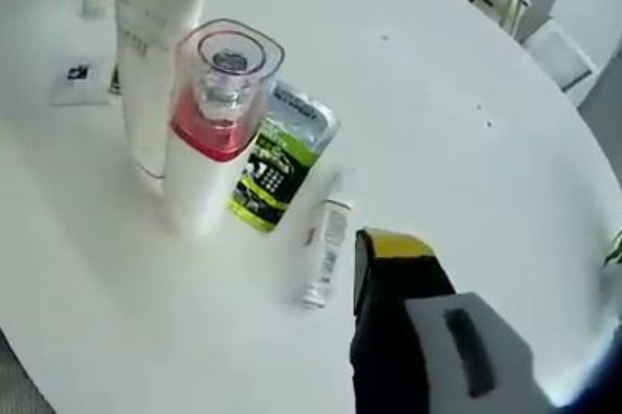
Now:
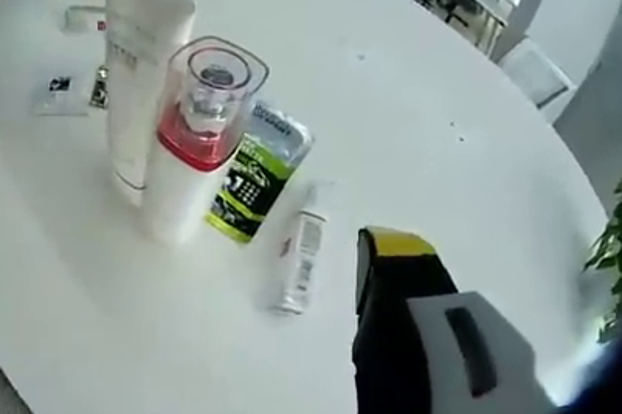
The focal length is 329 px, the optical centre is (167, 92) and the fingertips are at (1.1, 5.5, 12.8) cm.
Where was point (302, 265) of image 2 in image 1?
[326, 255]
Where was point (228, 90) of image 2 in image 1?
[243, 76]
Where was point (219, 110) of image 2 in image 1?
[234, 97]
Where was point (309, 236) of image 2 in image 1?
[334, 225]
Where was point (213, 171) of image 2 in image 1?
[230, 161]
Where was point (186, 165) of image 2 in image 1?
[202, 155]
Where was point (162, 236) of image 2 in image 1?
[182, 227]
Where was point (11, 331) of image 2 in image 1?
[26, 326]
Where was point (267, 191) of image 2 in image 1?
[291, 178]
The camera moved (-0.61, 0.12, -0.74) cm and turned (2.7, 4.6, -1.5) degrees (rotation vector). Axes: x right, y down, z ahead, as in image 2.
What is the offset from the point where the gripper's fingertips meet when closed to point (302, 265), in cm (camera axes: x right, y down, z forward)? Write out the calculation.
In image 1: (326, 255)
Lens distortion: too large to triangulate
Estimated depth ≈ 20.4 cm
Right of the camera ≈ 10.0 cm
Down from the camera ≈ 12.8 cm
From the fingertips = (right, down, depth) - fingertips = (10.0, 12.8, 20.4) - (1.1, 5.5, 12.8) = (8.9, 7.3, 7.6) cm
Between the fingers? no
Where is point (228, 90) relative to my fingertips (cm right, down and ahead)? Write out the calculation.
In image 1: (243, 76)
Lens distortion: small
With the camera's turn undone = (243, 76) rotated by (-2.7, -4.6, 1.5) degrees = (216, 93)
Disparity in x = 216 - 228 = -12 px
Pixels from centre = 216 - 167 = 49 px
Depth = (focal length * move right - pixels from centre * move ahead) / disparity = (329 * (-0.61) - 49 * (-0.74)) / (-12) = (-200.69 - (-36.26)) / (-12) = -164.43 / (-12) = 13.7 cm
Right of the camera = (x - centre x) * depth / focal length = (228 - 167) * 13.7 / 329 = 2.5 cm
Down from the camera = (y - centre y) * depth / focal length = (90 - 92) * 13.7 / 329 = -0.1 cm
From the fingertips = (right, down, depth) - fingertips = (2.5, -0.1, 13.7) - (1.1, 5.5, 12.8) = (1.4, -5.6, 0.9) cm
Between the fingers? no
